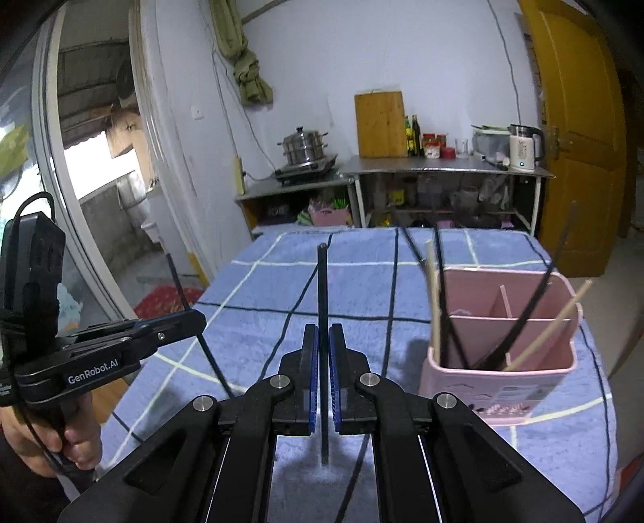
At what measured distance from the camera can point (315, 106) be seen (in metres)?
1.39

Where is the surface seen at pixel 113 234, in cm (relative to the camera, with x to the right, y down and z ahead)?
(-292.8, -51.2, 258.2)

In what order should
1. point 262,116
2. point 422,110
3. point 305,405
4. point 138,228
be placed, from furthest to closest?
point 138,228, point 262,116, point 422,110, point 305,405

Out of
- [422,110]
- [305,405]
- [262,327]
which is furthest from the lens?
[422,110]

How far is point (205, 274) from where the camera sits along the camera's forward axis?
144.4 cm

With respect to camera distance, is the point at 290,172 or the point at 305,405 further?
the point at 290,172

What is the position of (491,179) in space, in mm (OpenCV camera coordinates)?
(1003, -535, 1120)

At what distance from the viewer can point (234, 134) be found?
4.349 ft

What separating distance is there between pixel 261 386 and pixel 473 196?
161.0 cm

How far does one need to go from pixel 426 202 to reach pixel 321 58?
1180 millimetres

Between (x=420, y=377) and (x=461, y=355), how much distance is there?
8.7 centimetres

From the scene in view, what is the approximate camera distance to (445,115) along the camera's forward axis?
116.2 cm

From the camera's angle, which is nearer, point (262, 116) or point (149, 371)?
point (149, 371)

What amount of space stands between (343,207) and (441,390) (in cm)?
120.5

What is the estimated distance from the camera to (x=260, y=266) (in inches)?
22.51

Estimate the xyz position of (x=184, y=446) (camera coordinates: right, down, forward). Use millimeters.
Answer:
(-38, 49, 49)

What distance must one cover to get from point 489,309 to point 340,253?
366mm

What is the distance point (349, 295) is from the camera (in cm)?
42.0

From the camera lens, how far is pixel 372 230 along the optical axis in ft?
1.95

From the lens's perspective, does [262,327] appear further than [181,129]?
No

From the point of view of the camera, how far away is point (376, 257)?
1.643 ft

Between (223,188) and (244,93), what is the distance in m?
0.74

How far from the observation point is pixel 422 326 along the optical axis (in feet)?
1.07
